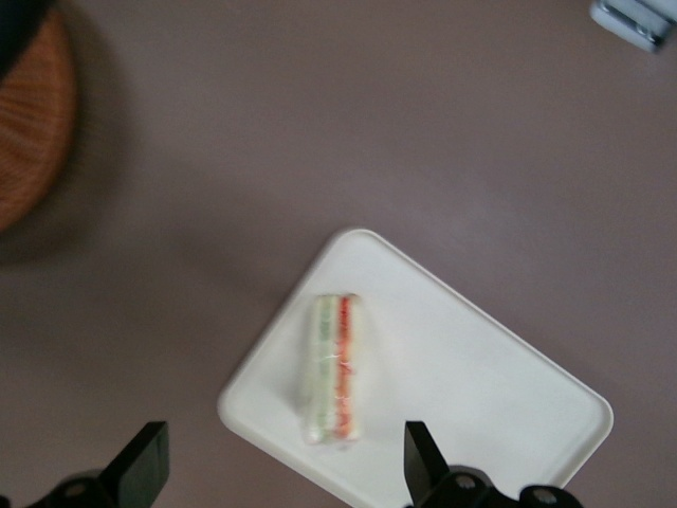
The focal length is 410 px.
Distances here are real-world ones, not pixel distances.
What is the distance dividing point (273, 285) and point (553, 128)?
329 mm

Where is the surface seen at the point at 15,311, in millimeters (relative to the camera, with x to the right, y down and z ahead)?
(-348, 56, 435)

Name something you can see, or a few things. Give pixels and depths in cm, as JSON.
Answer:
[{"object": "sandwich", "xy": [335, 367], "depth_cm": 38.4}, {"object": "tray", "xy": [477, 392], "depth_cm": 44.9}]

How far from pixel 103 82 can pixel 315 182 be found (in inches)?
9.14

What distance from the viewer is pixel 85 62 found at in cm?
40.1

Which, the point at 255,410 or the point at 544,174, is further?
the point at 255,410

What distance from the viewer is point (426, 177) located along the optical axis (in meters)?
0.420

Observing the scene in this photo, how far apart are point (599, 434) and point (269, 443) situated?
14.46 inches

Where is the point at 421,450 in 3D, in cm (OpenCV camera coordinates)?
(2.4, 5.6, 12.1)

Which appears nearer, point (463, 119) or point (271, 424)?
point (463, 119)

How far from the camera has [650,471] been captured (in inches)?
18.14

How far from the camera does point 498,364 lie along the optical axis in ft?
1.462

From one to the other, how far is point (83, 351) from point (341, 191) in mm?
328

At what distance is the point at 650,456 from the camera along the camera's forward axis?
1.505 ft

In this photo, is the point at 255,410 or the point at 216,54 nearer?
the point at 216,54

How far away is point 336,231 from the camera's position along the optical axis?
0.426 meters

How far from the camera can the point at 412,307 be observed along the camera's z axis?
437 millimetres

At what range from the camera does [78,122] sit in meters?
0.408
